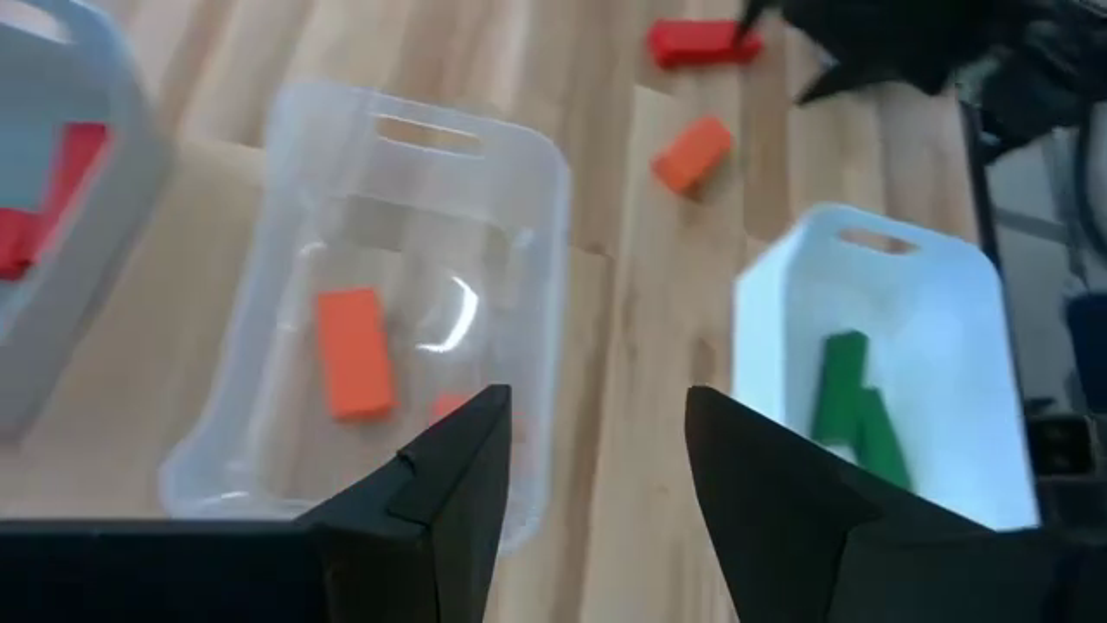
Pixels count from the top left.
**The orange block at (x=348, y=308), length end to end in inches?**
2.5 inches

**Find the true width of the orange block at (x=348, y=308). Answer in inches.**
1.2 inches

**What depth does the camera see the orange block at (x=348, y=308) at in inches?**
10.8 inches

